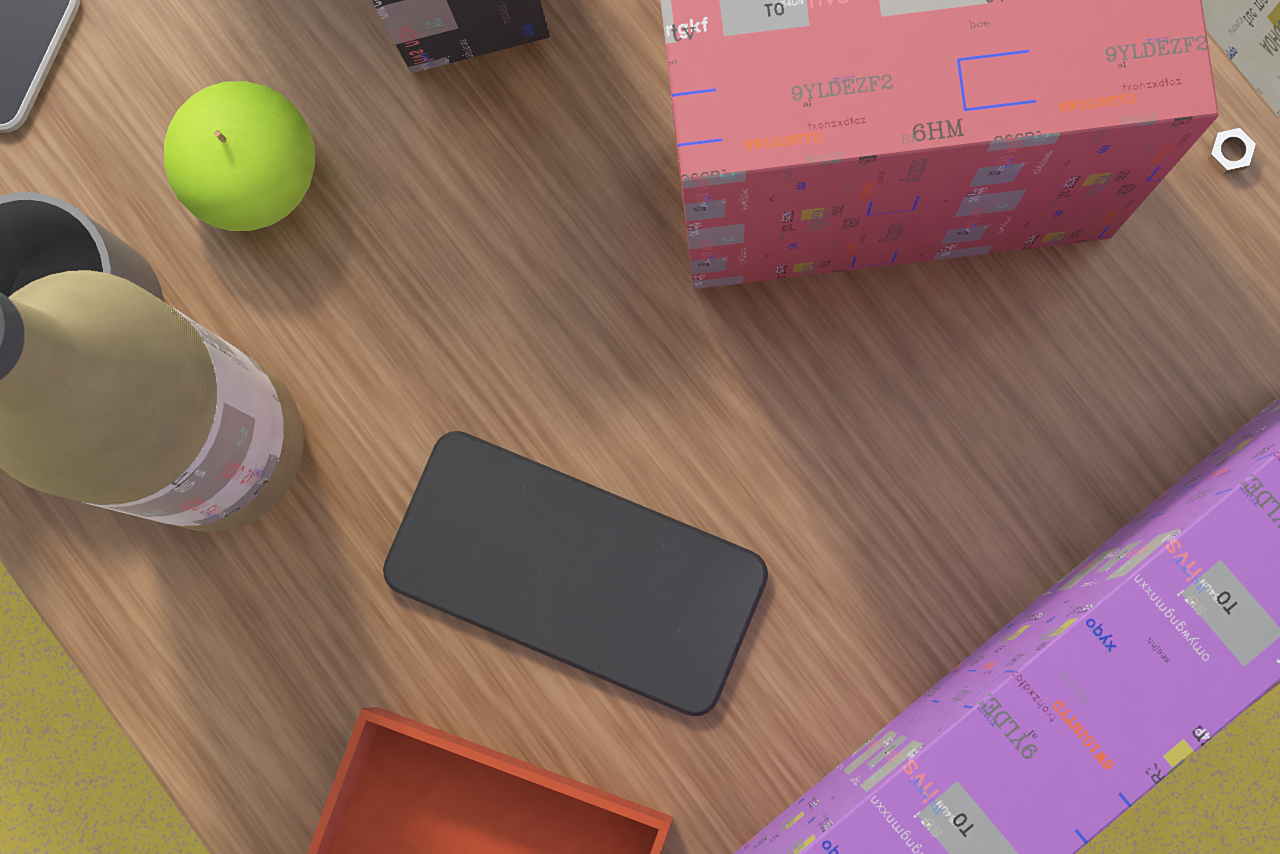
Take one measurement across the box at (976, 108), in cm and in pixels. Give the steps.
Actual size ~ 17.5 cm
Endpoints: (676, 144), (1213, 81)
Apparent size = sqrt((1213 - 676)**2 + (144 - 81)**2) = 541 px
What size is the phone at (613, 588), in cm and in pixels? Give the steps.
Actual size ~ 14.8 cm
Endpoints: (410, 502), (741, 642)
Apparent size = sqrt((741 - 410)**2 + (642 - 502)**2) = 359 px
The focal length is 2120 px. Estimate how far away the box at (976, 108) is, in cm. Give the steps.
Distance = focal length * actual size / apparent size = 2120 * 17.5 / 541 = 68.6 cm
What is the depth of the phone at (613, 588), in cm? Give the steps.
Distance = focal length * actual size / apparent size = 2120 * 14.8 / 359 = 87.4 cm
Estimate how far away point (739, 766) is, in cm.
86.6
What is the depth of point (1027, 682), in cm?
66.8
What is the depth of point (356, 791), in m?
0.868
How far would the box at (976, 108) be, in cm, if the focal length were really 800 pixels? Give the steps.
Distance = focal length * actual size / apparent size = 800 * 17.5 / 541 = 25.9 cm
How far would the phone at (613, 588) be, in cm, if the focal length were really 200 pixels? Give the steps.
Distance = focal length * actual size / apparent size = 200 * 14.8 / 359 = 8.2 cm
